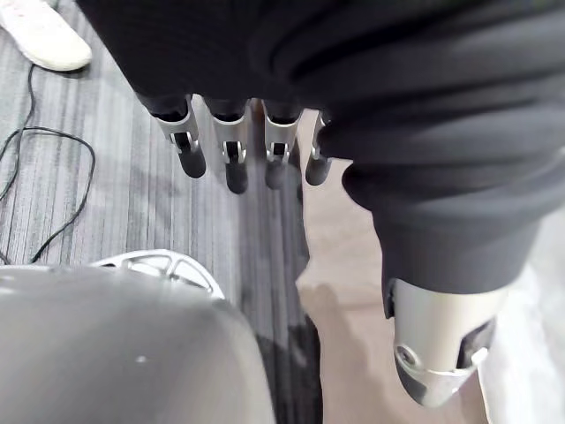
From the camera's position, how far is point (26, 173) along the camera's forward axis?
19.88 inches

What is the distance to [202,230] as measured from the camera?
1.917ft

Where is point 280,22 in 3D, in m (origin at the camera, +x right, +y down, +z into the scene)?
(-0.002, -0.041, 0.055)

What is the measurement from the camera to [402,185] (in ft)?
0.211

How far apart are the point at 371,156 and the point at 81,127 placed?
0.698 m

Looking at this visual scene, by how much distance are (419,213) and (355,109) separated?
0.094 ft

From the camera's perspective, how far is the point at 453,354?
0.242 feet

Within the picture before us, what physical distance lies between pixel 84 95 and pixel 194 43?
702 mm

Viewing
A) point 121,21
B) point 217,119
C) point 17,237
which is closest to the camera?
point 121,21

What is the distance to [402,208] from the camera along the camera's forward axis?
0.212ft

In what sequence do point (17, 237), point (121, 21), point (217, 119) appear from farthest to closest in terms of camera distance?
point (17, 237), point (217, 119), point (121, 21)

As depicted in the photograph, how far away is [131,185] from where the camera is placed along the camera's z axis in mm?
562

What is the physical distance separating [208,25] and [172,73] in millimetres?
25

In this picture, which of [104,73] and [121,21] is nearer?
[121,21]

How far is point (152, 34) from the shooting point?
0.068 m

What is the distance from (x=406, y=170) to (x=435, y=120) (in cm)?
1.2

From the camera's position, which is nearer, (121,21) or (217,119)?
(121,21)

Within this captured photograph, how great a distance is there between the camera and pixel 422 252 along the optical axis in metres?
0.065

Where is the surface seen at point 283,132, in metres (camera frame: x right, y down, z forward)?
(-0.003, -0.050, 0.153)

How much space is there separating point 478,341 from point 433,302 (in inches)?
0.67

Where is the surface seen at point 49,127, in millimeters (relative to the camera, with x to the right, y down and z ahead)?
(-488, -189, 540)

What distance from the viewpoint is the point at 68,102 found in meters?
0.566

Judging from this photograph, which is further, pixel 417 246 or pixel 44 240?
pixel 44 240
